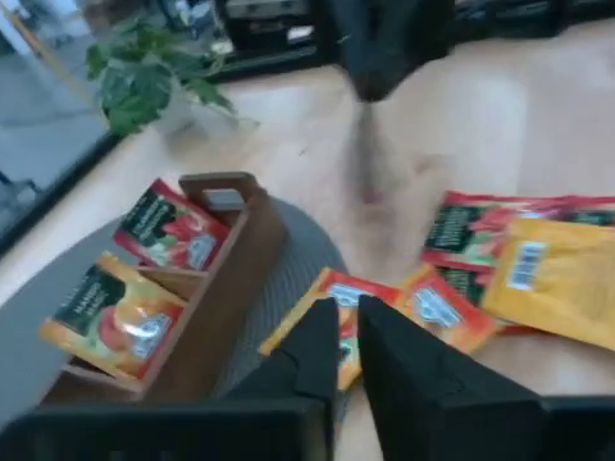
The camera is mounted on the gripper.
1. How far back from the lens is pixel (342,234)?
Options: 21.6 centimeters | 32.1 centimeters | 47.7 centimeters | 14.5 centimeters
32.1 centimeters
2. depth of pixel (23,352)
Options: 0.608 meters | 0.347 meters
0.347 meters
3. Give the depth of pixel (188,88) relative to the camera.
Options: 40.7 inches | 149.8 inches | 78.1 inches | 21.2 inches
21.2 inches
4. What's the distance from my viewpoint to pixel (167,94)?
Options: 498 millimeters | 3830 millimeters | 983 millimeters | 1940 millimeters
498 millimeters
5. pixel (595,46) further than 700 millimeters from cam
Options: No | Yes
No
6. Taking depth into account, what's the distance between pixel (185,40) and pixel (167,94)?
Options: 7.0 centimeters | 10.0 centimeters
10.0 centimeters
